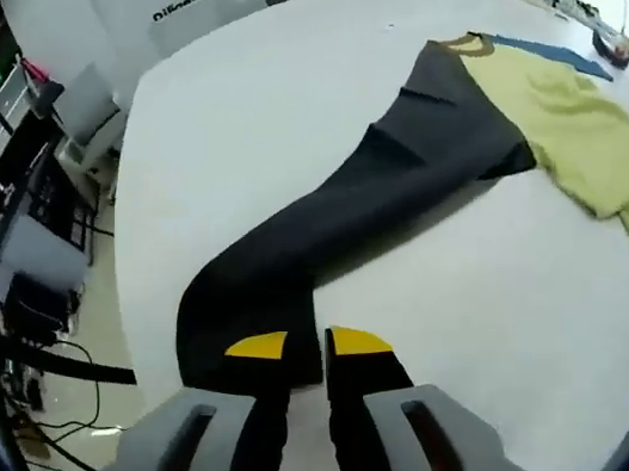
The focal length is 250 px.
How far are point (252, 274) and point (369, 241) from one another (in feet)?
0.229

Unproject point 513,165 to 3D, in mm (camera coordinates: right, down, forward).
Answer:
(153, -50, 144)

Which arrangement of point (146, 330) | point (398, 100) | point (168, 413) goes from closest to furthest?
point (168, 413) < point (146, 330) < point (398, 100)

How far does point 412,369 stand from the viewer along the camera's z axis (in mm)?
112

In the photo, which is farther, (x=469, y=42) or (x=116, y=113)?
(x=116, y=113)

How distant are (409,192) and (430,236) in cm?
3.1

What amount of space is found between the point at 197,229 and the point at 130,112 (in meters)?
0.441

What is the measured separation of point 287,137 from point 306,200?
83 mm

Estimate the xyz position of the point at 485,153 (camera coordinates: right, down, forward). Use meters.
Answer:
(0.131, -0.060, 0.154)

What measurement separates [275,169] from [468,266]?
15.5cm

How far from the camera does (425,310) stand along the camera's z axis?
0.407ft

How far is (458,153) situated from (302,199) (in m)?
0.123

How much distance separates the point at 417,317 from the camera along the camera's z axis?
12.4 cm

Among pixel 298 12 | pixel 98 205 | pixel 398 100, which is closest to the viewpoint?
pixel 398 100

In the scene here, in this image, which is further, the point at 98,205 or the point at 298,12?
the point at 98,205

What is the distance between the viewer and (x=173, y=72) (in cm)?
43.4

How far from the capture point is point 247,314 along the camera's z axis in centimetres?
13.8

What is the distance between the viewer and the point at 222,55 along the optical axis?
0.385m

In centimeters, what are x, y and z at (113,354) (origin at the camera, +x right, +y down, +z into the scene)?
(-110.2, 69.3, 95.8)

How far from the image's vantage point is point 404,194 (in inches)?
5.99

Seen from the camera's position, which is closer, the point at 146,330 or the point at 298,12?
the point at 146,330

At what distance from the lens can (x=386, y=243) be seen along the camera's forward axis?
0.146 m

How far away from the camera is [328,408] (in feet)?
0.369
